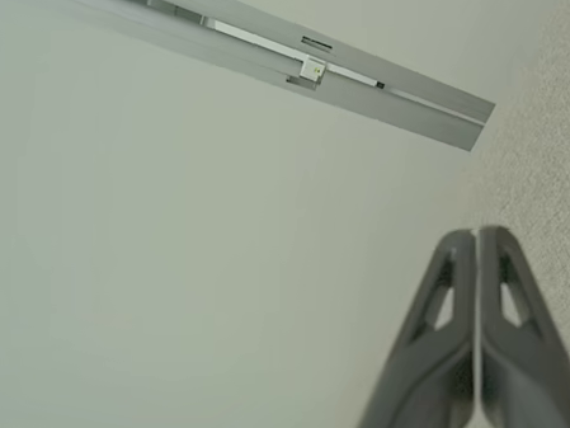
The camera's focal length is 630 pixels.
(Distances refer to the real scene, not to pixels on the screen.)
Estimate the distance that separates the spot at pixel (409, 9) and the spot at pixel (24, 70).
About 450mm.
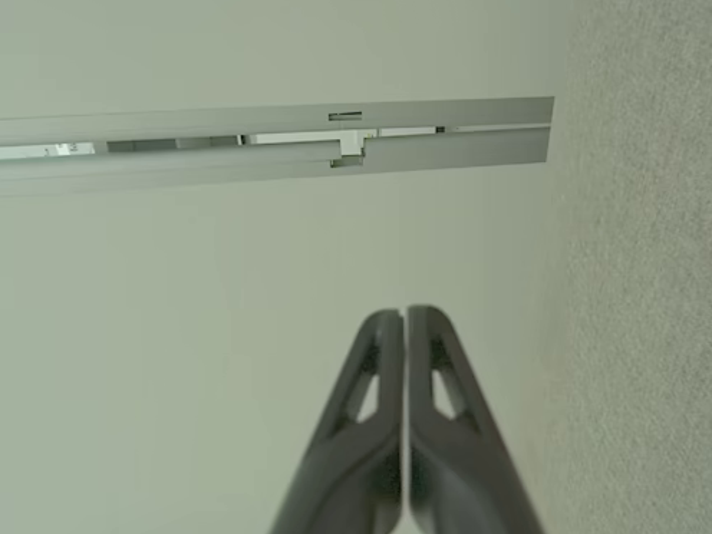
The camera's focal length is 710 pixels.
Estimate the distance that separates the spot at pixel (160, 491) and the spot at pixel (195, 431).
About 134mm.
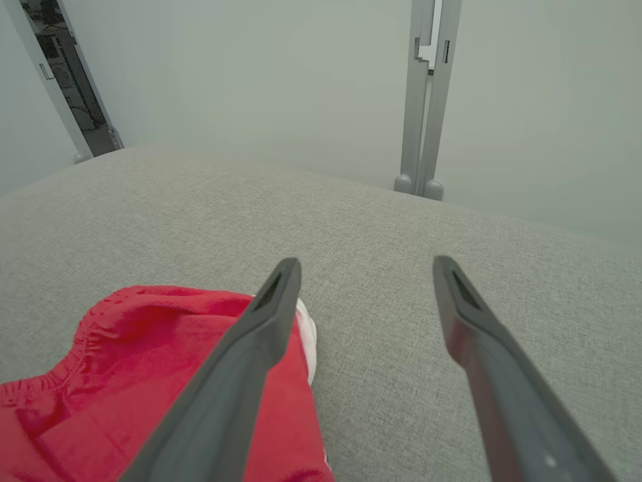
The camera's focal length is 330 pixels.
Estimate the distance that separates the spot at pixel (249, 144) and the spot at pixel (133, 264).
About 634mm.
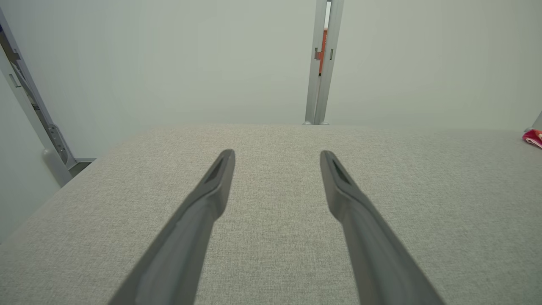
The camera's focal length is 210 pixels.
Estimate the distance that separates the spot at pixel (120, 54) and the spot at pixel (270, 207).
About 741mm.
